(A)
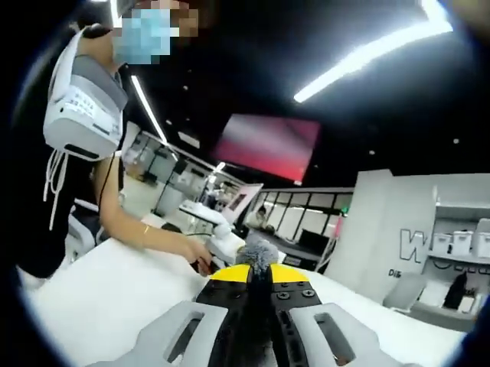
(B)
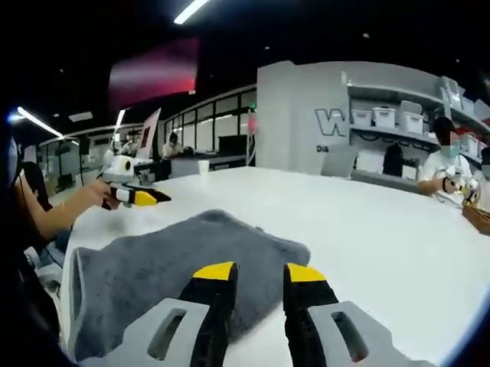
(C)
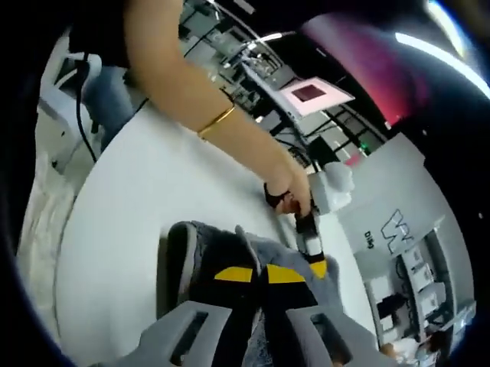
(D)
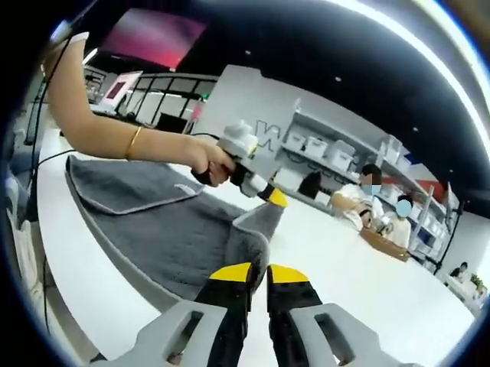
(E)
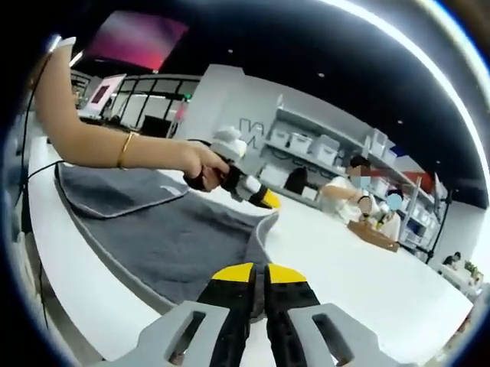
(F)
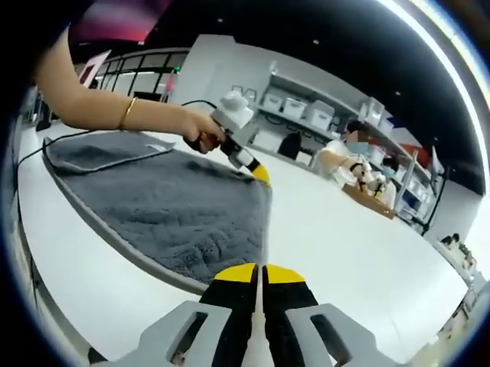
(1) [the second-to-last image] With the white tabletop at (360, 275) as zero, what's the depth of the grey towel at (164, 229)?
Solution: roughly -8 cm
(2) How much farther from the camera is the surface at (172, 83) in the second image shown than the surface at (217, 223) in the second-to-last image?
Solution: 23 cm
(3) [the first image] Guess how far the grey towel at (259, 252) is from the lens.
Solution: roughly 11 cm
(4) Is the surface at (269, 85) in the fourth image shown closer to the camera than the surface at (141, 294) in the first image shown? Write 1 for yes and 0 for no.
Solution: 0
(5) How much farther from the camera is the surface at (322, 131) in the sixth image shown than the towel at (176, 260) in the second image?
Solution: 175 cm
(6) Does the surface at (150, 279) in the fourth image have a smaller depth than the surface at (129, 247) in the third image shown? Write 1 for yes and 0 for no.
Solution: 0
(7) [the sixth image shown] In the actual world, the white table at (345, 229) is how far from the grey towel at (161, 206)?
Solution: roughly 34 cm
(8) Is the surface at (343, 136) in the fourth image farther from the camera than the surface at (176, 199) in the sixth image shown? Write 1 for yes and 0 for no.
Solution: 1
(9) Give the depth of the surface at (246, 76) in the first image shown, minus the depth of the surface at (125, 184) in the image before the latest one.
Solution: 165 cm
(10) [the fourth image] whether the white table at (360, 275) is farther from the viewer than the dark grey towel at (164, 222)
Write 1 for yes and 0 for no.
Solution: 1
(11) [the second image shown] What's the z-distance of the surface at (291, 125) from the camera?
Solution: roughly 250 cm
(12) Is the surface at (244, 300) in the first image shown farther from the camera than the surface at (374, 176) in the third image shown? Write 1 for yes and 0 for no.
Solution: 0
